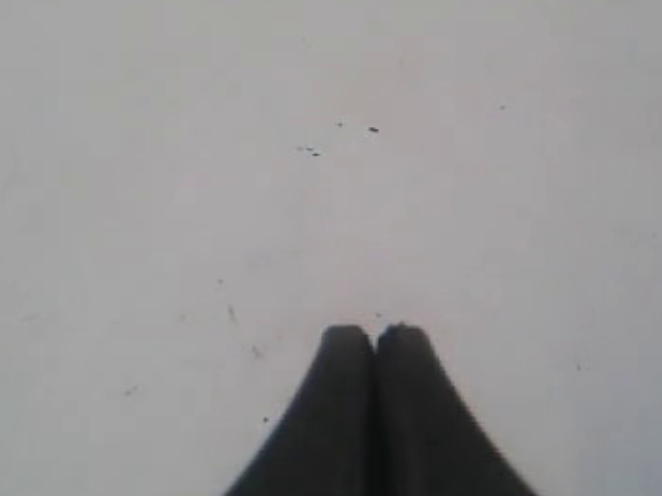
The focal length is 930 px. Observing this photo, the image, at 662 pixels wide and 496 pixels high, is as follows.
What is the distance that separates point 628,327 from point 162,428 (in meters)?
0.12

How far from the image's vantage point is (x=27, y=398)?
257 millimetres

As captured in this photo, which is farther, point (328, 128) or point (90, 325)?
point (328, 128)

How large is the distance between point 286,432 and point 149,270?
19.5 cm

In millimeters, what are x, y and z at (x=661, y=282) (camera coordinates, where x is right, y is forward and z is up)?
(90, 256, -9)

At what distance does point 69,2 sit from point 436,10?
148 mm

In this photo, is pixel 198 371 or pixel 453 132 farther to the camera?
pixel 453 132

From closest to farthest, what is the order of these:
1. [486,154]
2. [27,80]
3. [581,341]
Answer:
[581,341]
[486,154]
[27,80]

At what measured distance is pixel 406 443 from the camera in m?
0.09

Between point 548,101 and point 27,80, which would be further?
point 27,80

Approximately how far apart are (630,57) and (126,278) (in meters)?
0.18

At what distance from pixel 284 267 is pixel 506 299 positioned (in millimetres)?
64

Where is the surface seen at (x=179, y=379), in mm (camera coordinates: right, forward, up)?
(-40, 255, -34)

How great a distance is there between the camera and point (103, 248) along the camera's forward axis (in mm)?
288

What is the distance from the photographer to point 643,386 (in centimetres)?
23.7

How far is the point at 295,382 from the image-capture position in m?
0.25

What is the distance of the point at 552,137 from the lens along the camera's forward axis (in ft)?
0.97

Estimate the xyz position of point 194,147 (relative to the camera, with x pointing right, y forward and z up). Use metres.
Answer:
(-0.045, 0.311, 0.034)

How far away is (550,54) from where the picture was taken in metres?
0.32

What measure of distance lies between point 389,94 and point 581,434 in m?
0.14

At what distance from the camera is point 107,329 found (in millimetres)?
268

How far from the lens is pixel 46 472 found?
0.796ft

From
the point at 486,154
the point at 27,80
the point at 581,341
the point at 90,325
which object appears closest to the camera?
the point at 581,341
